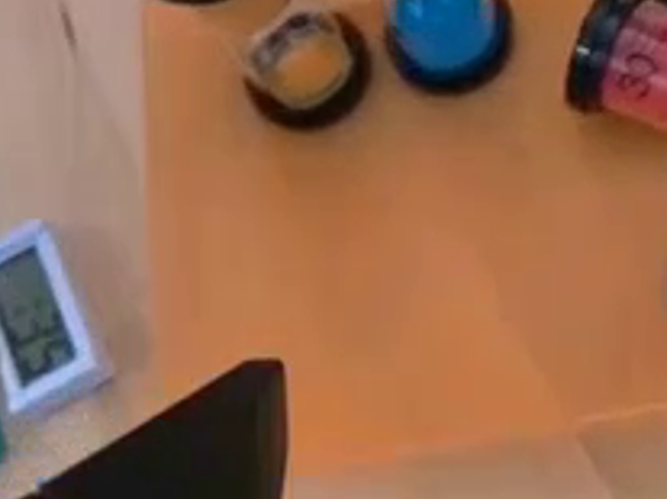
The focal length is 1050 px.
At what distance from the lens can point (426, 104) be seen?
1.207 feet

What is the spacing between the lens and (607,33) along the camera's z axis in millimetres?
311

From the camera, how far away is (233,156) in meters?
0.385

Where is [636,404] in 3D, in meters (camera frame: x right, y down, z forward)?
(0.094, 0.048, 0.318)

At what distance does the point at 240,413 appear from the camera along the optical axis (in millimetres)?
92

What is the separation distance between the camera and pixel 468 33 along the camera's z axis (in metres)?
0.349

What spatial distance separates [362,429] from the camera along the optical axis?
0.343 metres

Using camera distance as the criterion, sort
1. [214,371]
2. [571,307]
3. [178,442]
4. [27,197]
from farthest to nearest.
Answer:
[27,197], [214,371], [571,307], [178,442]

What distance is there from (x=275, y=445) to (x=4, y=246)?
305 millimetres

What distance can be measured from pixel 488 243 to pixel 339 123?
7.1 centimetres

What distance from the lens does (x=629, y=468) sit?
1.030 feet

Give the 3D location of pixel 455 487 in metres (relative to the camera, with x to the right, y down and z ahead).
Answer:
(0.039, 0.075, 0.328)

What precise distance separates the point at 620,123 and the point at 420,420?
11.9 centimetres

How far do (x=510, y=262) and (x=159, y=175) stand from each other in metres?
0.134

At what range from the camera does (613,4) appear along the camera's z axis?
1.022 feet

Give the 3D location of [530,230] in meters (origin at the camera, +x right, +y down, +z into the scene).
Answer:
(0.066, -0.007, 0.344)

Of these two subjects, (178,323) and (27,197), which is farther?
(27,197)

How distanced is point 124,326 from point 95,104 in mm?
90

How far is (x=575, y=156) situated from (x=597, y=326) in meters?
0.059

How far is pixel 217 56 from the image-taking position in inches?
15.75

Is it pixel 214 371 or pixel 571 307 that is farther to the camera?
pixel 214 371

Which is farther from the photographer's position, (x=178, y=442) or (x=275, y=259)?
(x=275, y=259)

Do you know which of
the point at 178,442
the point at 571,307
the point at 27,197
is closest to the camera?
the point at 178,442
